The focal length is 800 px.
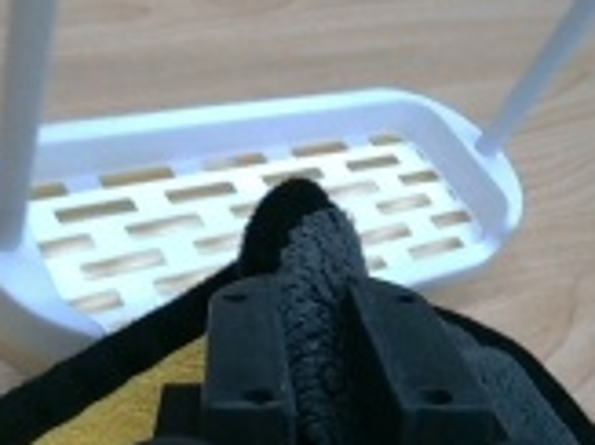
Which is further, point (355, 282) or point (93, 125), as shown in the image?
point (93, 125)

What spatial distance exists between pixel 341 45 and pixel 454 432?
262mm

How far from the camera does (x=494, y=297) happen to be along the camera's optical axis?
0.26 m

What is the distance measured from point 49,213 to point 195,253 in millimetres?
38

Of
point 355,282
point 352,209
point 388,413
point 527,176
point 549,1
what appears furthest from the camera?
point 549,1

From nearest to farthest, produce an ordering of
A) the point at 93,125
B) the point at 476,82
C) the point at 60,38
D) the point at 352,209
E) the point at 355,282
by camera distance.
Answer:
the point at 355,282 < the point at 93,125 < the point at 352,209 < the point at 60,38 < the point at 476,82

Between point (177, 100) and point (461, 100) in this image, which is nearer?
point (177, 100)

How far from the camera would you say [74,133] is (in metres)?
0.20

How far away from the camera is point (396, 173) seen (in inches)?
10.16

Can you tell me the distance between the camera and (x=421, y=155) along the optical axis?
27.0 centimetres

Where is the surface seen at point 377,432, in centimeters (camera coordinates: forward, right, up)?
(8.2, 0.8, -2.2)

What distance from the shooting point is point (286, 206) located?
11.8 cm

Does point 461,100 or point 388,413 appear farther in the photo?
point 461,100

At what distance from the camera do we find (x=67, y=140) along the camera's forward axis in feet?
0.65

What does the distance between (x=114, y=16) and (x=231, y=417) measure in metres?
0.23

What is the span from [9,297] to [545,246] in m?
0.19

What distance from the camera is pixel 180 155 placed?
22.4 centimetres

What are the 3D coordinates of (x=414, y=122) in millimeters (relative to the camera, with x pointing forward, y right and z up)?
(268, 38, 32)

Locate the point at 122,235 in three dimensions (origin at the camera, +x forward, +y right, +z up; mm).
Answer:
(200, -45, -3)

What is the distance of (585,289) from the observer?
274 millimetres

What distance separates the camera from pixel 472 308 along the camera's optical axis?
0.814ft

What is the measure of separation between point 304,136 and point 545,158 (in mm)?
118

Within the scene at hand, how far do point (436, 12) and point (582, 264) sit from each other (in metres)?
0.14
